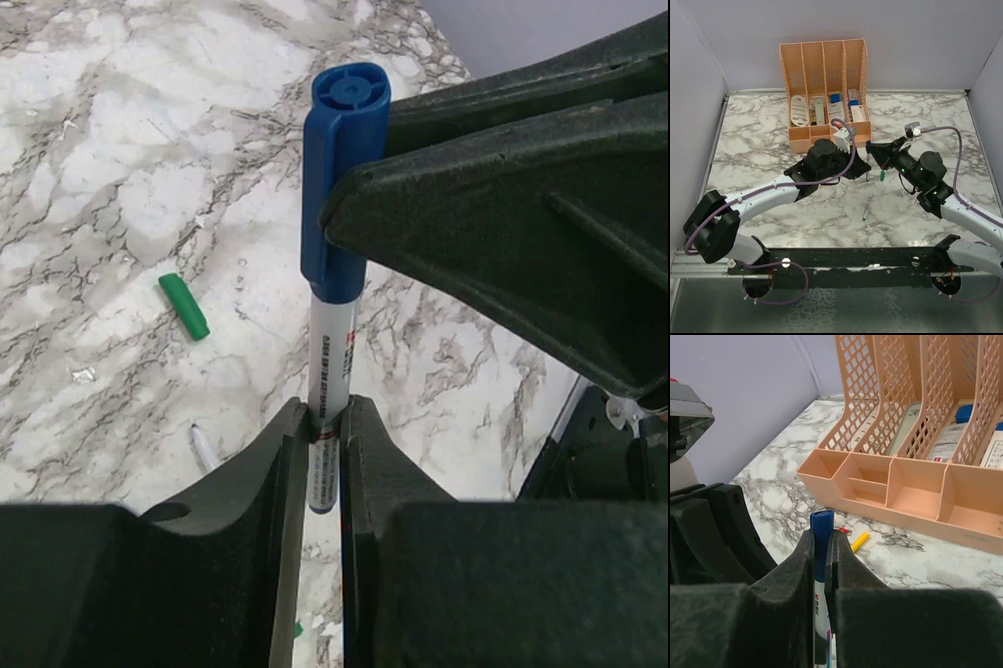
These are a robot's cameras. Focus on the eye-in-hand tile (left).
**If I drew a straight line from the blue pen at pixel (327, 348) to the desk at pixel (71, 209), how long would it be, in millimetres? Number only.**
246

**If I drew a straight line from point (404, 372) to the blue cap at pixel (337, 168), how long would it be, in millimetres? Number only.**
328

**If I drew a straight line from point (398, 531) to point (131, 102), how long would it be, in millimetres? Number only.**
378

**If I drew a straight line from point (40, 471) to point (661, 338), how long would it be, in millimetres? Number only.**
269

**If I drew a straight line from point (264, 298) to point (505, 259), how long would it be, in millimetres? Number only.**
273

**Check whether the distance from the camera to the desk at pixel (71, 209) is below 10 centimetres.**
no

